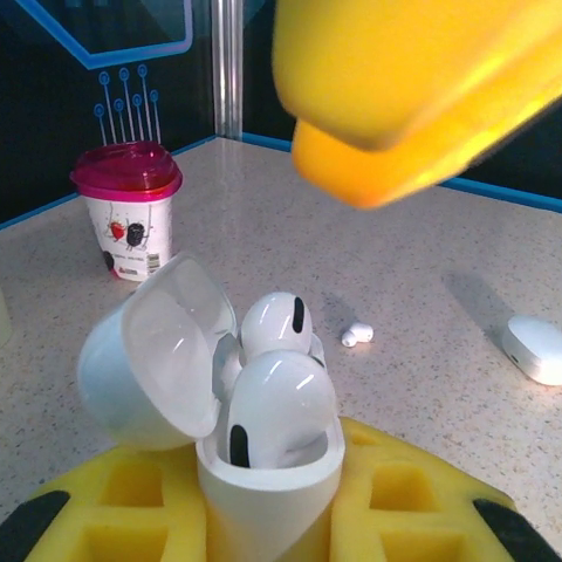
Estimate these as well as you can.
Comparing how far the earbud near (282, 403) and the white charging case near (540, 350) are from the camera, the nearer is the earbud.
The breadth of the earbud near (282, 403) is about 15 millimetres.
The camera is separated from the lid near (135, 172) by 375 millimetres.
